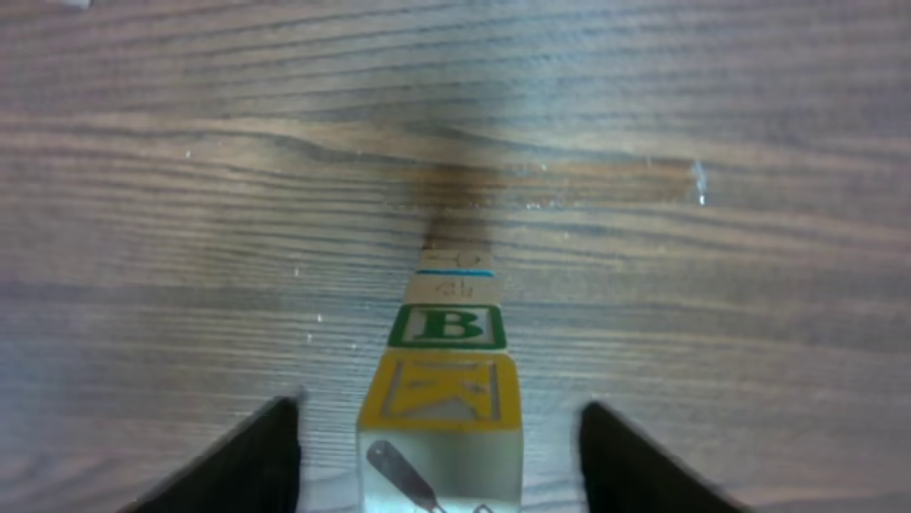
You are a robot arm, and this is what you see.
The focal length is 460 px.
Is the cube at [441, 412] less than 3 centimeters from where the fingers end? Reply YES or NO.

YES

